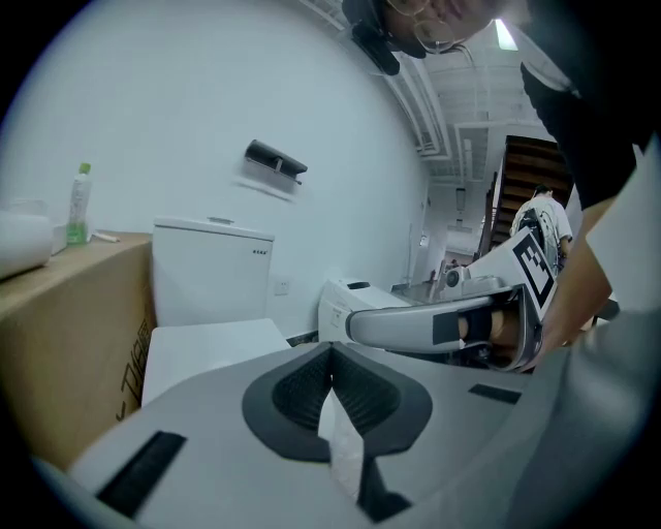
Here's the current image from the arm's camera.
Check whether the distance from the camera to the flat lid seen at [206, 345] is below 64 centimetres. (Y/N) Y
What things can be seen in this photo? A white toilet, a cardboard box, a bottle with a green cap, a wall-mounted holder, a staircase, a gripper and people.
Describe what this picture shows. A wide-angle view past a gripper's dark jaws shows a white toilet by a pale wall, with a cardboard box on the left and a person wearing glasses leaning in from above.
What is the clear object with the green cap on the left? A bottle
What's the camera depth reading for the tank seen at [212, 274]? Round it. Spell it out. thirty-eight centimetres
